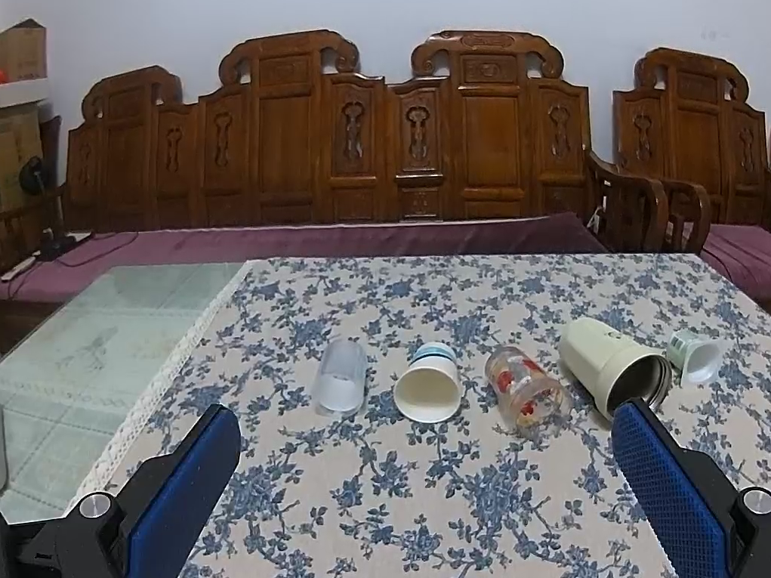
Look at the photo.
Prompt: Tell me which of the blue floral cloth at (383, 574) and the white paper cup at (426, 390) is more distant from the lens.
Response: The white paper cup sits farther back.

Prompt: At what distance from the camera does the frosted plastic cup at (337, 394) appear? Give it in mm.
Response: 500 millimeters or so.

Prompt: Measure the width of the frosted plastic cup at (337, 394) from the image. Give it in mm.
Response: I'd estimate 54 millimeters.

